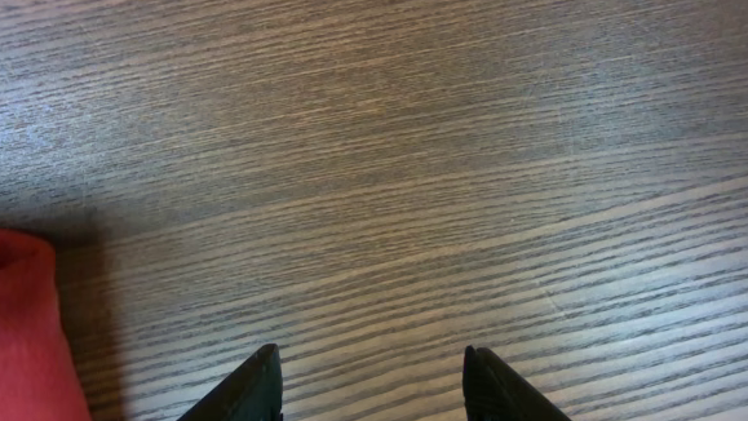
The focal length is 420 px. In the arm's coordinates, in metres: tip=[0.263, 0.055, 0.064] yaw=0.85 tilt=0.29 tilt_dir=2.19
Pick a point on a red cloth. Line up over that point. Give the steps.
Red cloth: pixel (29, 398)
Going straight down, the gripper lands at: (369, 270)
Gap right in the picture ≈ -0.114 m
Gap up in the picture ≈ -0.034 m
Picture right, in the arm's axes = (cos(yaw), sin(yaw)) = (cos(0.85), sin(0.85)) = (0.660, 0.751)
Picture up, in the arm's axes = (-sin(yaw), cos(yaw)) = (-0.751, 0.660)
Move = gap right * picture right + gap up * picture up = -0.114 * (0.660, 0.751) + (-0.034) * (-0.751, 0.660) = (-0.050, -0.108) m
Target = tip + move = (0.263, 0.055) + (-0.050, -0.108) = (0.213, -0.053) m
Distance to move = sqrt((-0.050)^2 + (-0.108)^2) = 0.119 m
Already lined up (within 0.02 m)? 0.119 >= 0.02, so no
